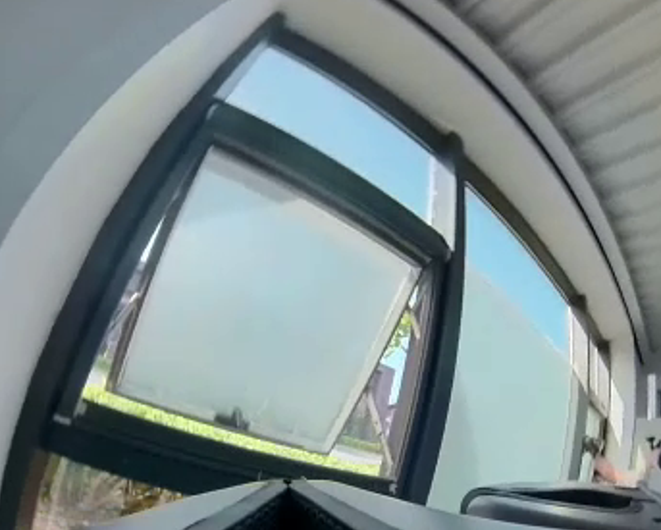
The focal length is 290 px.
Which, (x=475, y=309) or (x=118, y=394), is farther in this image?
(x=475, y=309)

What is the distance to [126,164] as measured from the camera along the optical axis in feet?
1.558

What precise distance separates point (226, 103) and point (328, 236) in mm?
484

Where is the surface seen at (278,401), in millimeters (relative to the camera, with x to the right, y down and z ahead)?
(-165, 449, 876)

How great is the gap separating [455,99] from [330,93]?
0.532 m

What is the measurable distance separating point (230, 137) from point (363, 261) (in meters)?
0.549

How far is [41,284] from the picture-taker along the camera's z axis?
0.974 feet

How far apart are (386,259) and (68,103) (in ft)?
3.051

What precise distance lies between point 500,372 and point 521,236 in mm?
891

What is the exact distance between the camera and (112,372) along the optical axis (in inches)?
25.79

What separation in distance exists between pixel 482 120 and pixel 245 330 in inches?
53.02

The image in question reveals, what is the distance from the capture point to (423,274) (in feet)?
3.356

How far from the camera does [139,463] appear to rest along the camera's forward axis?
1.221ft

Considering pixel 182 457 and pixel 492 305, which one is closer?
pixel 182 457

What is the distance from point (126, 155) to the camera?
45.5 centimetres

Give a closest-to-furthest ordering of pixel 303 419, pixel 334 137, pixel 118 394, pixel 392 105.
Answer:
pixel 118 394 → pixel 303 419 → pixel 334 137 → pixel 392 105

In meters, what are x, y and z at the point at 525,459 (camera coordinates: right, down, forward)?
(1.034, 0.903, 1.154)

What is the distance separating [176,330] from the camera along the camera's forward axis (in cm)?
75.4

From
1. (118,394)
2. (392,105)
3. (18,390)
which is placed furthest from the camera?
(392,105)

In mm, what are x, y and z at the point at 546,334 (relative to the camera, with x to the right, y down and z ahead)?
(1330, 351, 1593)

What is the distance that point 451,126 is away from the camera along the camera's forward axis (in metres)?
1.347

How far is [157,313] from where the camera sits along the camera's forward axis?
0.733 metres
